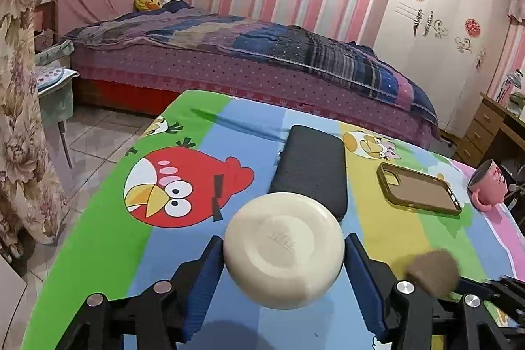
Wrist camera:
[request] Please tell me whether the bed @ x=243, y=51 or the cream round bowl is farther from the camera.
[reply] the bed
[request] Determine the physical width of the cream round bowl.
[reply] Just about 5.6 cm.
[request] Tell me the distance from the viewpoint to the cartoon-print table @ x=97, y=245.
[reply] 14.9 cm or so.
